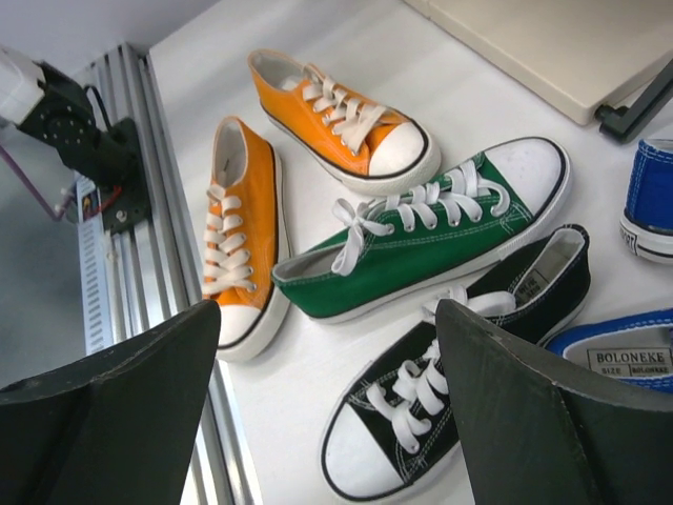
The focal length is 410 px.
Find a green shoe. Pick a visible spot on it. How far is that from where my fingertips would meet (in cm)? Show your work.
Where the fingertips would meet: pixel (325, 311), depth ≈ 14.9 cm
Green shoe: pixel (459, 223), depth ≈ 32.6 cm
Ahead = object depth − fingertip depth = 32.6 − 14.9 = 17.7 cm
Right of the fingertips ≈ 10.1 cm
Down from the fingertips ≈ -4.6 cm
Straight-line distance = √(ahead² + right² + down²) = √(17.7² + 10.1² + (-4.6)²) = 20.9 cm
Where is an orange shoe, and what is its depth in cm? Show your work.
Position in the image: (370, 146)
Opposite edges: (317, 160), (354, 92)
Span in the image = √((354 − 317)² + (160 − 92)²) = 77 px
Actual span ≈ 7.5 cm
Distance from the camera = focal length × actual span / span in the image = 410 × 7.5 / 77 = 39.9 cm
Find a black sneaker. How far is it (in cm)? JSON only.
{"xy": [391, 436], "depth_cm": 28.3}
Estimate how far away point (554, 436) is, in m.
0.07
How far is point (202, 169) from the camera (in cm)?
52.4
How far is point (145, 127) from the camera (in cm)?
60.0
